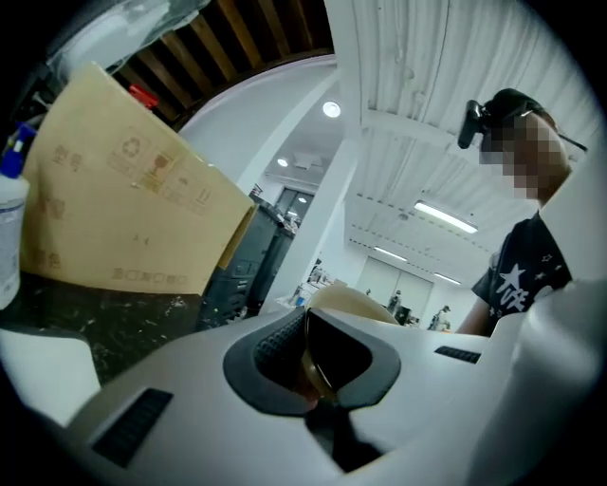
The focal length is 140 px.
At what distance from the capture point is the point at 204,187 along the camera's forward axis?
27.8 cm

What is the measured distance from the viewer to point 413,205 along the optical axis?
94.65 inches

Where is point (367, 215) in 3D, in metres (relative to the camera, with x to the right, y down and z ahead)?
(1.691, -0.659, 3.630)

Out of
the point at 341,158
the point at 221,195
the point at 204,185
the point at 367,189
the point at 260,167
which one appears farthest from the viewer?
the point at 367,189

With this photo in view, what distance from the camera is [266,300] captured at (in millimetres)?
1288

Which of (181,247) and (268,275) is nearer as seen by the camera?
(181,247)

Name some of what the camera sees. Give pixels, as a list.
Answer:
- cardboard box [123, 218]

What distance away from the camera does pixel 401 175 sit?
1934 millimetres

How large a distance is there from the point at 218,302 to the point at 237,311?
1.010ft

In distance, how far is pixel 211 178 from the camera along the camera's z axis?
283 millimetres

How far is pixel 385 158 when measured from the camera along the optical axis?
1.822 meters

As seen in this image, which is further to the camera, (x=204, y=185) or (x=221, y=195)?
(x=221, y=195)

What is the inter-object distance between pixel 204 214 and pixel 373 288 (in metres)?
4.683

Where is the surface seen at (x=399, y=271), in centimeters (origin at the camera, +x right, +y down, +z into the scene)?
(301.5, 96.5, 400.2)

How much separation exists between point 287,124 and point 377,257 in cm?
443.1

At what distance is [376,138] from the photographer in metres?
1.587

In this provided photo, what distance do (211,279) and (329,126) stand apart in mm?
2653

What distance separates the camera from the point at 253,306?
4.704ft
